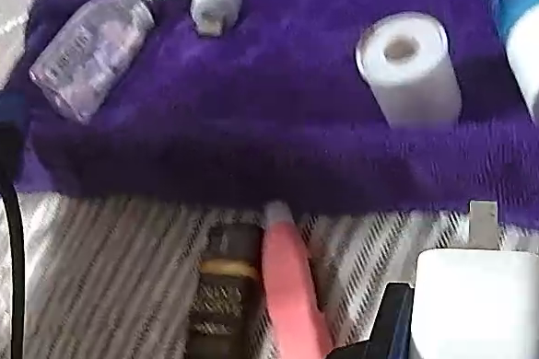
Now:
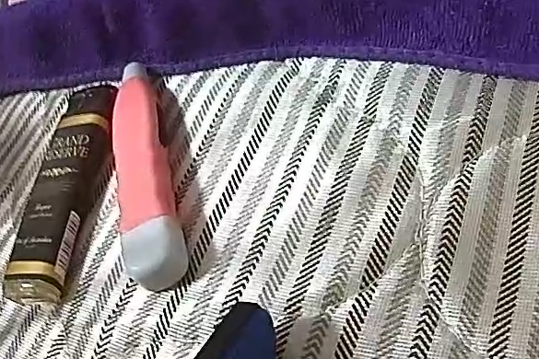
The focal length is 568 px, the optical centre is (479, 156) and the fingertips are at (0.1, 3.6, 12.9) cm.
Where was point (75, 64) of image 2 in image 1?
[211, 192]
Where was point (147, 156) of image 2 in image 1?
[304, 315]
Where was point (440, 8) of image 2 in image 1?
out of view
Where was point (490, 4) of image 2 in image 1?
out of view
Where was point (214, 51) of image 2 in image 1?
[366, 203]
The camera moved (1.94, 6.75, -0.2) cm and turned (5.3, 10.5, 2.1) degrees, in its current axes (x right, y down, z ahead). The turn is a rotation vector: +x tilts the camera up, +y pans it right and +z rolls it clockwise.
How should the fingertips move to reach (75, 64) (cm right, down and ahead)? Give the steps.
Match in image 1: (211, 192)
Lens distortion: too large to triangulate
Depth by eye ≈ 16.9 cm
Right of the camera ≈ -14.9 cm
Down from the camera ≈ -3.4 cm
Offset = (right, down, depth) − fingertips = (-14.9, -3.4, 16.9) − (0.1, 3.6, 12.9) = (-15.0, -7.0, 4.0) cm
Would closing now pinch that exact spot? no
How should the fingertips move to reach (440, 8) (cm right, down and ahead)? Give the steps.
Match in image 1: out of view, so can't triangulate
Depth by eye ≈ 15.3 cm
Right of the camera = (x − centre x) × depth ÷ focal length = (440 − 479) × 15.3 ÷ 568 = -1.1 cm
Down from the camera = (y − centre y) × depth ÷ focal length = (8 − 156) × 15.3 ÷ 568 = -4.0 cm
Offset = (right, down, depth) − fingertips = (-1.1, -4.0, 15.3) − (0.1, 3.6, 12.9) = (-1.2, -7.6, 2.4) cm
Would closing now pinch that exact spot? no
